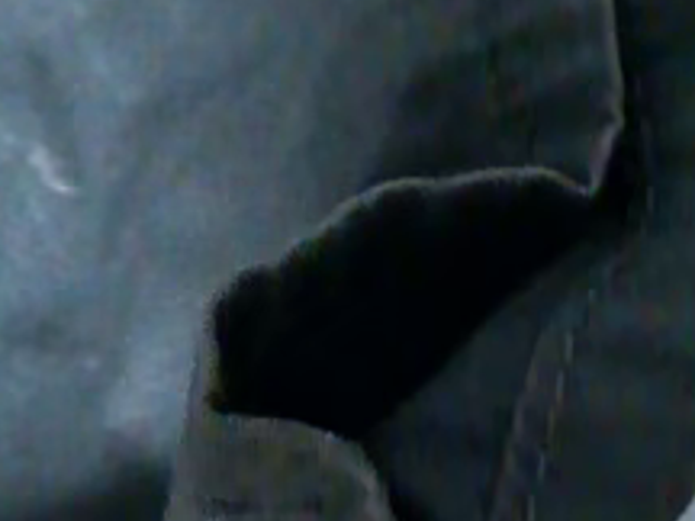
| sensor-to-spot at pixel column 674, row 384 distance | 11.9 cm. |
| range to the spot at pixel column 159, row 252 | 12.9 cm. |
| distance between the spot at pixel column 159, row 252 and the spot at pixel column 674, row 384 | 6.3 cm. |
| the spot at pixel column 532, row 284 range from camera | 12.0 cm. |
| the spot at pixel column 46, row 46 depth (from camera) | 12.6 cm. |
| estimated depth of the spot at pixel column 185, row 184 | 12.7 cm. |
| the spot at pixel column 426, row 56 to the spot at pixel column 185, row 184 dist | 3.2 cm. |
